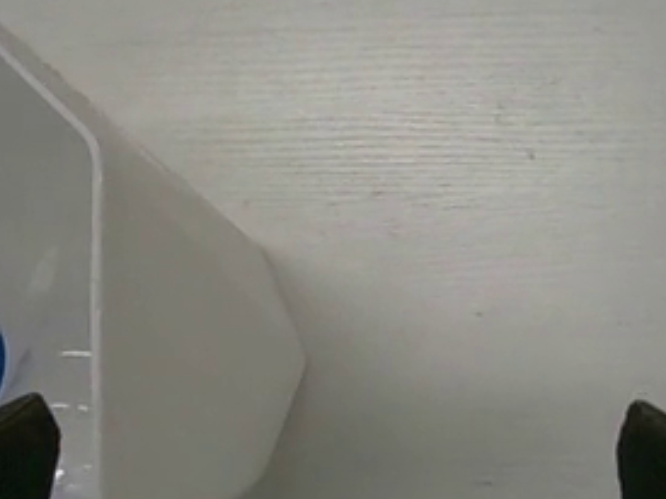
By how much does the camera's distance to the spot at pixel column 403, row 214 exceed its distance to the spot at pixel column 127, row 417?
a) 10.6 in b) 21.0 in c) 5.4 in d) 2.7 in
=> a
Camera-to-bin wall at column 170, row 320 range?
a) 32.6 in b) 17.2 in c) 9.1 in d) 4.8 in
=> c
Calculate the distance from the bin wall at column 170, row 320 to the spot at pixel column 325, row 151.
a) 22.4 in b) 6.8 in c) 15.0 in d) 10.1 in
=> d
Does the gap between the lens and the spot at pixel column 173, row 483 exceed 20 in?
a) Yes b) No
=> b
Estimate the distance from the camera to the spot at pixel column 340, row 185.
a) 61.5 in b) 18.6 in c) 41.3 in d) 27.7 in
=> b
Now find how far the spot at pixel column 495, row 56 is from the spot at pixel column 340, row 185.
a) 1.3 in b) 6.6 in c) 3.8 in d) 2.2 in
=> c
